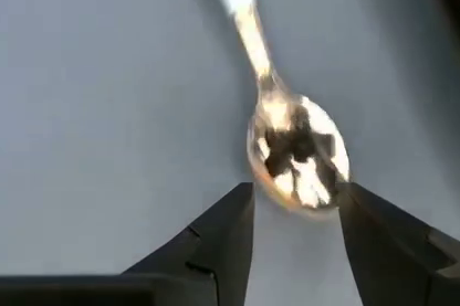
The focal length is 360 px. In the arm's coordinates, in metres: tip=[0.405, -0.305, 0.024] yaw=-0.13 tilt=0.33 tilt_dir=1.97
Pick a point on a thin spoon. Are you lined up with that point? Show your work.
Thin spoon: at (299, 159)
Spot straight below the gripper: (309, 196)
Offset right in the image ~ -0.003 m
Offset up in the image ~ 0.013 m
Image right, in the arm's axes = (cos(yaw), sin(yaw)) = (cos(-0.13), sin(-0.13)) = (0.992, -0.130)
Image up, in the arm's axes = (-sin(yaw), cos(yaw)) = (0.130, 0.992)
Move = offset right * image right + offset up * image up = -0.003 * (0.992, -0.130) + 0.013 * (0.130, 0.992) = (-0.001, 0.013) m
New position = tip + move = (0.405, -0.305) + (-0.001, 0.013) = (0.404, -0.292) m
Distance to move = sqrt((-0.001)**2 + 0.013**2) = 0.013 m
Lined up (within 0.02 m)? 0.013 < 0.02, so yes
